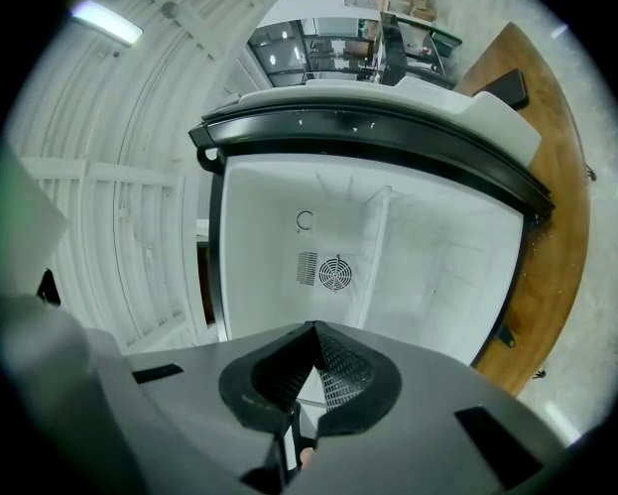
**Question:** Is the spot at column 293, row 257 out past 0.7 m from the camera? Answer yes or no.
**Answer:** no

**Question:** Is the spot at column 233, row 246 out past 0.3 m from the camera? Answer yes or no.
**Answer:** no

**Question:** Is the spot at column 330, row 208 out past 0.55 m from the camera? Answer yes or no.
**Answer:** no

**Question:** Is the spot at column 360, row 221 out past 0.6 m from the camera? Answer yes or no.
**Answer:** no

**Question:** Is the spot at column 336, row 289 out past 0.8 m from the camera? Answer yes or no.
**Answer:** no

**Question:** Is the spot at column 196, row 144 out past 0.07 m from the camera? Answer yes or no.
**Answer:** yes

